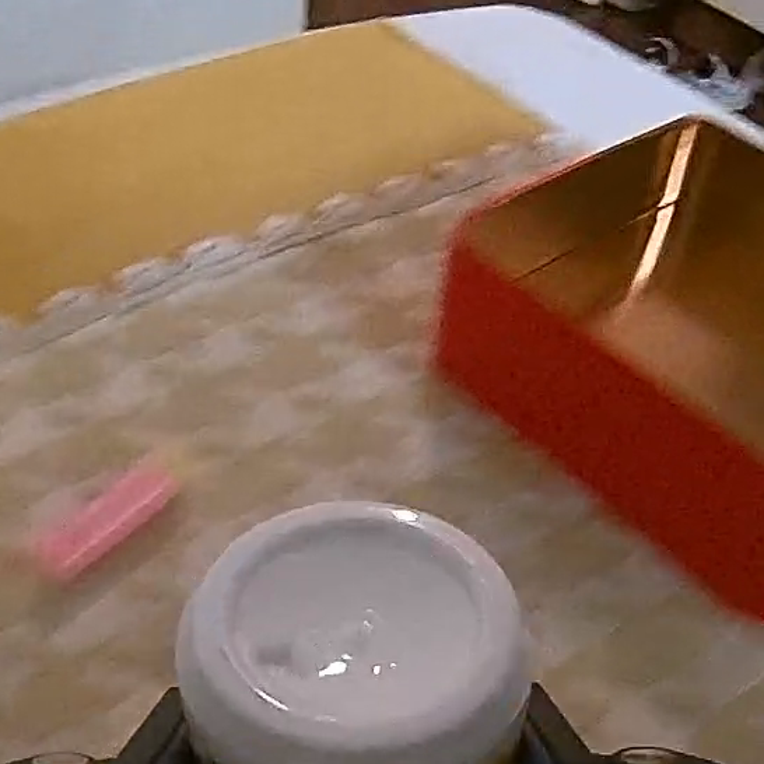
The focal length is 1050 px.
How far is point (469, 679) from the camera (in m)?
0.12
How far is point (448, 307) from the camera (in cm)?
39.1
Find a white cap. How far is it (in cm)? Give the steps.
Location: (351, 654)
Endpoints: (178, 684), (521, 631)
Size in pixels = √((521 − 178)² + (684 − 631)²) = 347 px
Physical size ≈ 4.1 cm
Depth = focal length × physical size / size in pixels = 1050 × 4.1 / 347 = 12.4 cm
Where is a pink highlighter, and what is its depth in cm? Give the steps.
Location: (65, 546)
Endpoints: (38, 565), (174, 474)
Size in pixels = √((174 − 38)² + (565 − 474)²) = 164 px
Physical size ≈ 5.6 cm
Depth = focal length × physical size / size in pixels = 1050 × 5.6 / 164 = 35.9 cm
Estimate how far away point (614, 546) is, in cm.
36.1
